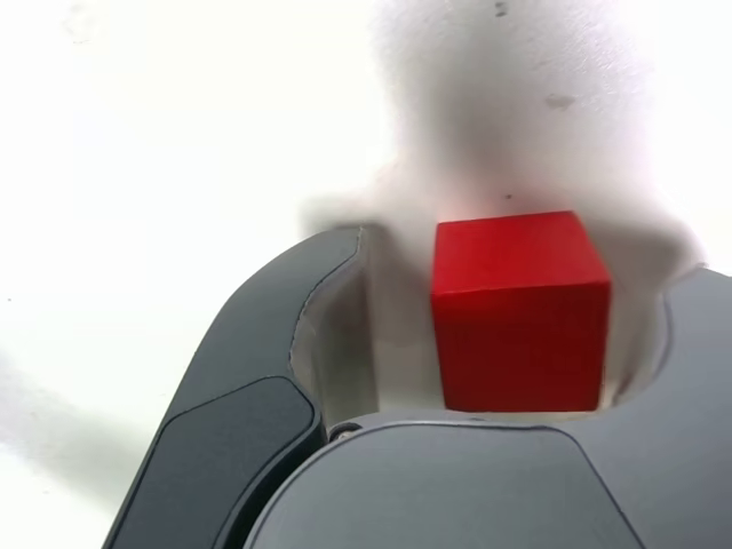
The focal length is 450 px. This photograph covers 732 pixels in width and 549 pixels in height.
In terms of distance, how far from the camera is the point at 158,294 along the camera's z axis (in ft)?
0.564

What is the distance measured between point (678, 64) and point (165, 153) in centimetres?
14.4

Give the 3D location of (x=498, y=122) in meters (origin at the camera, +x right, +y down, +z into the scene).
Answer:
(0.037, -0.041, 0.120)

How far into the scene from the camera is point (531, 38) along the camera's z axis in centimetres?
10.9

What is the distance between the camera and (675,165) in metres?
0.118

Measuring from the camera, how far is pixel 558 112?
116 millimetres

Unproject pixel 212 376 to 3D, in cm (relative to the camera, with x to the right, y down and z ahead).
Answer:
(-2.6, 1.8, 7.8)

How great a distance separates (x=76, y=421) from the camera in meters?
0.226

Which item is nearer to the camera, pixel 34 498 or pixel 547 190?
pixel 547 190

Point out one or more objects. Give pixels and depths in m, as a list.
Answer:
- small solid red cube [520, 315]: 0.105 m

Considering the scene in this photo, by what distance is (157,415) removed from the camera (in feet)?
0.696

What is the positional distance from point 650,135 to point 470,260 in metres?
0.057

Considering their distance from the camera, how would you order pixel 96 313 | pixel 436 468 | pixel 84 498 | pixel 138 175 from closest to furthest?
pixel 436 468, pixel 138 175, pixel 96 313, pixel 84 498

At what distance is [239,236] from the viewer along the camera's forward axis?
0.499ft

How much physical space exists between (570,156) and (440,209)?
0.125ft

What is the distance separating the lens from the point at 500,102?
0.117m

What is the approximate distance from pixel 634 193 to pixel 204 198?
13.0 cm

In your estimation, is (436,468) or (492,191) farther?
(492,191)
